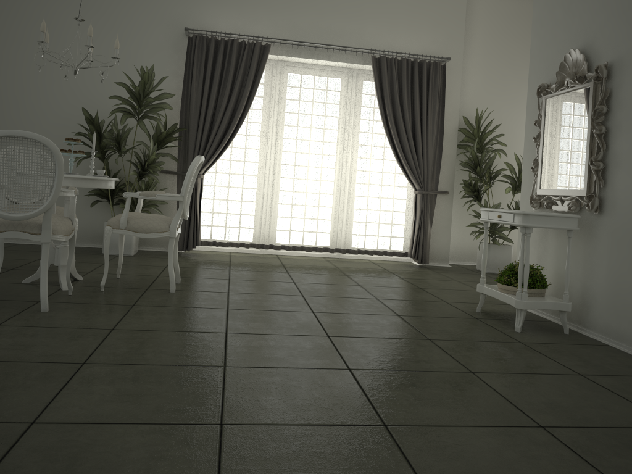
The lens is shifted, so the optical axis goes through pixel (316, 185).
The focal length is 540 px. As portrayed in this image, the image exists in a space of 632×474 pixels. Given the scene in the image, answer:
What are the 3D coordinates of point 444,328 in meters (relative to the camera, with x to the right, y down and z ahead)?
(0.84, 0.94, 3.56)

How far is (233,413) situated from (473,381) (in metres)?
1.18

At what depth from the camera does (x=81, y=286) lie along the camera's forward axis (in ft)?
13.4

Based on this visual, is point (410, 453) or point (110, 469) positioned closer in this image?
point (110, 469)

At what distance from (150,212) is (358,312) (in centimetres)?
357

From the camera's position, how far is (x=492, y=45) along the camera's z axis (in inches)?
296

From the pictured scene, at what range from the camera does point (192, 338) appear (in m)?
2.92

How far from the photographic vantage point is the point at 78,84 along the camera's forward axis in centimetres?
643

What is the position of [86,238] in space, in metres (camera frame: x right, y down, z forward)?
(-2.71, 0.63, 6.43)

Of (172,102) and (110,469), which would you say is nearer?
(110,469)

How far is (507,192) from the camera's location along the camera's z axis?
724 cm

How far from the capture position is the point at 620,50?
3573 millimetres

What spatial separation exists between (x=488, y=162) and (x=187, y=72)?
12.6 ft

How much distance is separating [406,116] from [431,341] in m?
3.97

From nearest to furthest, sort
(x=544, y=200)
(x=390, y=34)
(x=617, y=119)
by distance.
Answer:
1. (x=617, y=119)
2. (x=544, y=200)
3. (x=390, y=34)

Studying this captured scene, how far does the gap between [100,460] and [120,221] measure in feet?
8.51

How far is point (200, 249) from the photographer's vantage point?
270 inches

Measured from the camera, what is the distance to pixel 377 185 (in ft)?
22.5

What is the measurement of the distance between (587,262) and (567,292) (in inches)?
10.7

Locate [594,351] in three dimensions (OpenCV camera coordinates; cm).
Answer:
(166, 99, 325)

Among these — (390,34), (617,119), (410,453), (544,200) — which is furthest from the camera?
(390,34)

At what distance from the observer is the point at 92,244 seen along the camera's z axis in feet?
21.1

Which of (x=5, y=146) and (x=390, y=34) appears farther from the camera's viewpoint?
(x=390, y=34)
